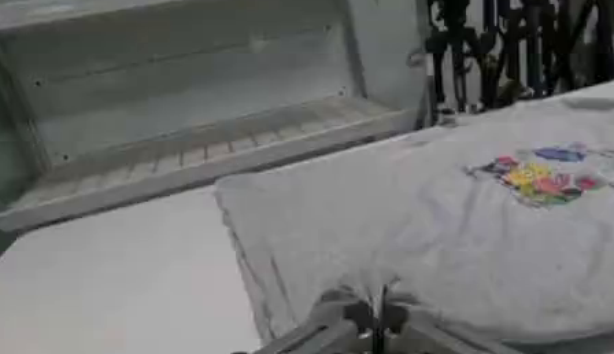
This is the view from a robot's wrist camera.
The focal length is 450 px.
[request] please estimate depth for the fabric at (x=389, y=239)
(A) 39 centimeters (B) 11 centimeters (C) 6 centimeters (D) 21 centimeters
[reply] A
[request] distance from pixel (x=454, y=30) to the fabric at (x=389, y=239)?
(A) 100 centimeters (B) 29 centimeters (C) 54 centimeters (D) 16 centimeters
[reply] A
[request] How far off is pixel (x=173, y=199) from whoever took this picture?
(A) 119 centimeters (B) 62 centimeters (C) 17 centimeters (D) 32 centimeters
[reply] B
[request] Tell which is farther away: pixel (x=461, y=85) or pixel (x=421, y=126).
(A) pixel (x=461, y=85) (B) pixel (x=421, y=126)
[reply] A
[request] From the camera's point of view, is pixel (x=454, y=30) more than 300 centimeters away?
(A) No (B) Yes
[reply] A
